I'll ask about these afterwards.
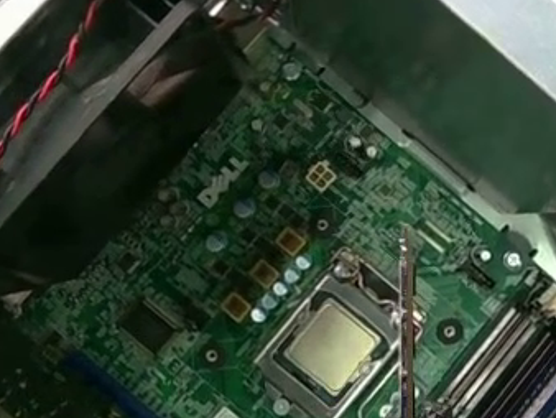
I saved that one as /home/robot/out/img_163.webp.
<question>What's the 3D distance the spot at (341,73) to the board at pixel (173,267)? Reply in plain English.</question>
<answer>Approximately 11.4 centimetres.</answer>
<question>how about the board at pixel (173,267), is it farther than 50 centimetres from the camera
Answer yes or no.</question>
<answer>no</answer>
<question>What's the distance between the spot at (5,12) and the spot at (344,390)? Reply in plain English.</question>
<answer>About 20.5 centimetres apart.</answer>
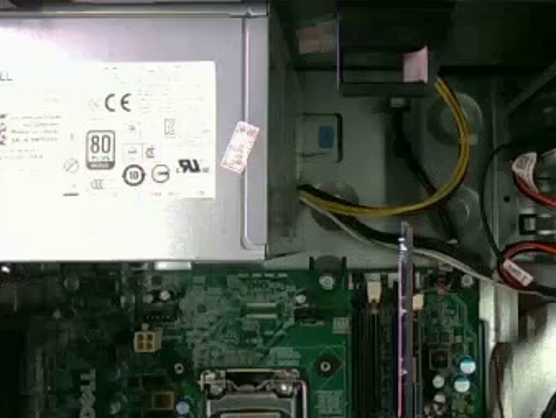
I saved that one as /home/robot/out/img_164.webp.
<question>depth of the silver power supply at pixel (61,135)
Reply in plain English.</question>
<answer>21.0 centimetres, roughly.</answer>
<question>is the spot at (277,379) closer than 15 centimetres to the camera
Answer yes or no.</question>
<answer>no</answer>
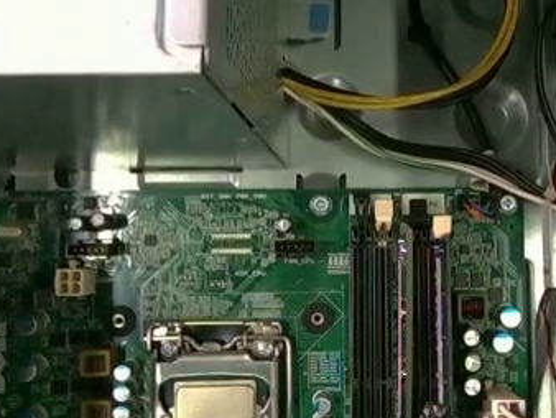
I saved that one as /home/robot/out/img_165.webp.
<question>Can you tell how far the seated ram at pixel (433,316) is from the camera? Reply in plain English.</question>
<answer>Depth: 23.6 centimetres.</answer>
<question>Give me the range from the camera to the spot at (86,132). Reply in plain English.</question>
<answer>I'd say 18.0 centimetres.</answer>
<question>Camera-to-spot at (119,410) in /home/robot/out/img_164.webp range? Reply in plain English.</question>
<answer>Close to 34.6 centimetres.</answer>
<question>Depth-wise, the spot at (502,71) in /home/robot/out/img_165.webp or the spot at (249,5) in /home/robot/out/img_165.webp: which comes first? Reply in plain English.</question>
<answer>The spot at (249,5) in /home/robot/out/img_165.webp is closer to the camera.</answer>
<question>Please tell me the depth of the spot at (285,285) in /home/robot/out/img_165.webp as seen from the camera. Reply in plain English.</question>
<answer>It's 25.2 centimetres away.</answer>
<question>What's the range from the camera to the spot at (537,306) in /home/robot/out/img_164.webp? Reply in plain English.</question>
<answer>Roughly 32.8 centimetres.</answer>
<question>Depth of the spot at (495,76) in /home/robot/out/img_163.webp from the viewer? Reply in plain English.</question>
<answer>It's roughly 16.4 centimetres from the lens.</answer>
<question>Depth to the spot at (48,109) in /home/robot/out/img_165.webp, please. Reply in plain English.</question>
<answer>Depth: 15.0 centimetres.</answer>
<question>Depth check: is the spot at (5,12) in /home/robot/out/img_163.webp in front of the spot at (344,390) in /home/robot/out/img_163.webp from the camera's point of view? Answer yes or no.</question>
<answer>yes</answer>
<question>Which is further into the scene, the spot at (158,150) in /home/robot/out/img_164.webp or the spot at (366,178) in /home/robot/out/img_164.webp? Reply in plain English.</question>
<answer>The spot at (366,178) in /home/robot/out/img_164.webp lies farther out.</answer>
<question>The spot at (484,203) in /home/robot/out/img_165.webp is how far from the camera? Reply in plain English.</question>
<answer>Close to 24.2 centimetres.</answer>
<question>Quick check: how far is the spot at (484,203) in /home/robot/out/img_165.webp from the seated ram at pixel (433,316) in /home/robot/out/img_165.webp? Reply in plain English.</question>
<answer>About 4.8 centimetres apart.</answer>
